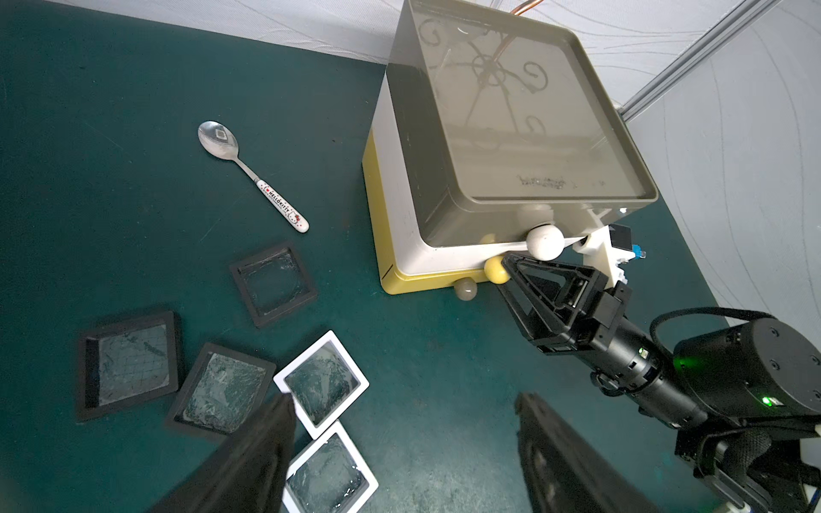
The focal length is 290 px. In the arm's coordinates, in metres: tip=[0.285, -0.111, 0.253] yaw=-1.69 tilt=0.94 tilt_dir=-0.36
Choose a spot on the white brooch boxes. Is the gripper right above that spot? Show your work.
White brooch boxes: at (323, 384)
Spot straight below the gripper: (334, 397)
Error right in the image ≈ -0.013 m
Error up in the image ≈ 0.011 m
Image right, in the arm's axes = (cos(yaw), sin(yaw)) = (cos(-1.69), sin(-1.69)) = (-0.119, -0.993)
Image up, in the arm's axes = (-sin(yaw), cos(yaw)) = (0.993, -0.119)
Move = error right · image right + error up · image up = -0.013 · (-0.119, -0.993) + 0.011 · (0.993, -0.119) = (0.012, 0.012) m
Goal = tip + move = (0.285, -0.111) + (0.012, 0.012) = (0.297, -0.099) m
Distance to move = √(0.012² + 0.012²) = 0.017 m
Lined up (within 0.02 m)? 0.017 < 0.02, so yes
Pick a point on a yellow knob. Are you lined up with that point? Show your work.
Yellow knob: at (493, 269)
Spot straight below the gripper: (334, 397)
Error right in the image ≈ 0.136 m
Error up in the image ≈ 0.112 m
Image right, in the arm's axes = (cos(yaw), sin(yaw)) = (cos(-1.69), sin(-1.69)) = (-0.119, -0.993)
Image up, in the arm's axes = (-sin(yaw), cos(yaw)) = (0.993, -0.119)
Move = error right · image right + error up · image up = 0.136 · (-0.119, -0.993) + 0.112 · (0.993, -0.119) = (0.095, -0.148) m
Goal = tip + move = (0.285, -0.111) + (0.095, -0.148) = (0.380, -0.259) m
Distance to move = √(0.095² + (-0.148)²) = 0.176 m
Lined up (within 0.02 m)? 0.176 ≥ 0.02, so no
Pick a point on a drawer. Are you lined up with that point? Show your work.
Drawer: at (511, 112)
Spot straight below the gripper: (334, 397)
Error right in the image ≈ 0.096 m
Error up in the image ≈ 0.194 m
Image right, in the arm's axes = (cos(yaw), sin(yaw)) = (cos(-1.69), sin(-1.69)) = (-0.119, -0.993)
Image up, in the arm's axes = (-sin(yaw), cos(yaw)) = (0.993, -0.119)
Move = error right · image right + error up · image up = 0.096 · (-0.119, -0.993) + 0.194 · (0.993, -0.119) = (0.181, -0.118) m
Goal = tip + move = (0.285, -0.111) + (0.181, -0.118) = (0.466, -0.229) m
Distance to move = √(0.181² + (-0.118)²) = 0.216 m
Lined up (within 0.02 m)? 0.216 ≥ 0.02, so no
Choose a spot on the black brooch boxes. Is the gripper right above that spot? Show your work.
Black brooch boxes: at (128, 364)
Spot straight below the gripper: (334, 397)
Error right in the image ≈ -0.187 m
Error up in the image ≈ 0.026 m
Image right, in the arm's axes = (cos(yaw), sin(yaw)) = (cos(-1.69), sin(-1.69)) = (-0.119, -0.993)
Image up, in the arm's axes = (-sin(yaw), cos(yaw)) = (0.993, -0.119)
Move = error right · image right + error up · image up = -0.187 · (-0.119, -0.993) + 0.026 · (0.993, -0.119) = (0.048, 0.183) m
Goal = tip + move = (0.285, -0.111) + (0.048, 0.183) = (0.333, 0.072) m
Distance to move = √(0.048² + 0.183²) = 0.189 m
Lined up (within 0.02 m)? 0.189 ≥ 0.02, so no
